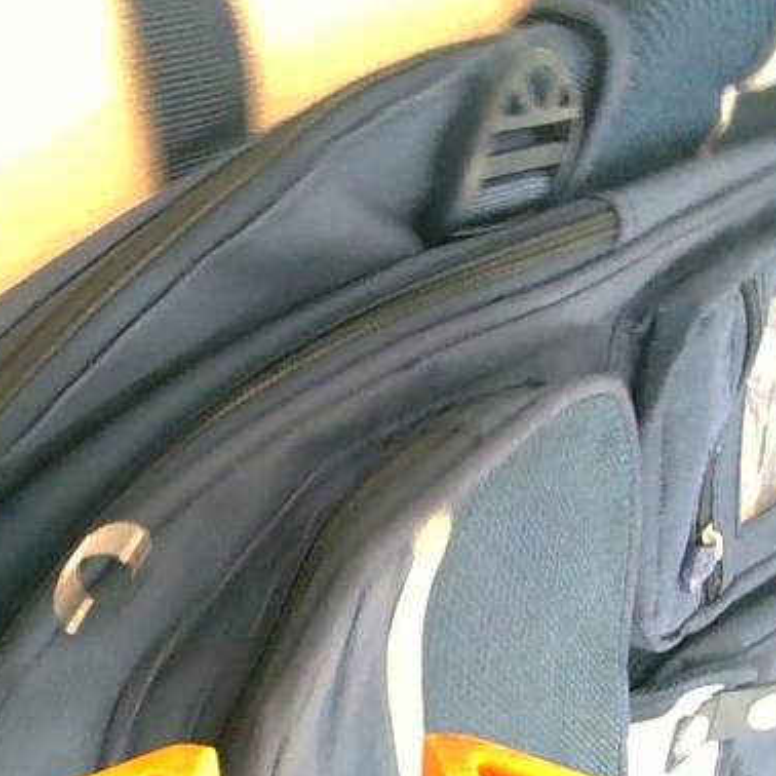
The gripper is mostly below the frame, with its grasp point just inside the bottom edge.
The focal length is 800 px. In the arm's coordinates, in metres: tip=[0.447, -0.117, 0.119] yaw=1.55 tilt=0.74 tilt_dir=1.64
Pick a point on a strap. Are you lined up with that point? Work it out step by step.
Strap: pixel (187, 40)
Going straight down, the gripper lands at: (100, 603)
Gap right in the image ≈ 0.051 m
Gap up in the image ≈ 0.088 m
Image right, in the arm's axes = (cos(yaw), sin(yaw)) = (cos(1.55), sin(1.55)) = (0.021, 1.000)
Image up, in the arm's axes = (-sin(yaw), cos(yaw)) = (-1.000, 0.021)
Move = gap right · image right + gap up · image up = 0.051 · (0.021, 1.000) + 0.088 · (-1.000, 0.021) = (-0.087, 0.053) m
New position = tip + move = (0.447, -0.117) + (-0.087, 0.053) = (0.360, -0.064) m
Length of the move = √((-0.087)² + 0.053²) = 0.102 m
Lined up (within 0.02 m)? 0.102 ≥ 0.02, so no
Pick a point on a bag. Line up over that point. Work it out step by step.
Bag: pixel (475, 300)
Going straight down, the gripper lands at: (100, 603)
Gap right in the image ≈ 0.081 m
Gap up in the image ≈ 0.041 m
Image right, in the arm's axes = (cos(yaw), sin(yaw)) = (cos(1.55), sin(1.55)) = (0.021, 1.000)
Image up, in the arm's axes = (-sin(yaw), cos(yaw)) = (-1.000, 0.021)
Move = gap right · image right + gap up · image up = 0.081 · (0.021, 1.000) + 0.041 · (-1.000, 0.021) = (-0.039, 0.082) m
New position = tip + move = (0.447, -0.117) + (-0.039, 0.082) = (0.408, -0.035) m
Length of the move = √((-0.039)² + 0.082²) = 0.091 m
Lined up before moving (within 0.02 m)? 0.091 ≥ 0.02, so no
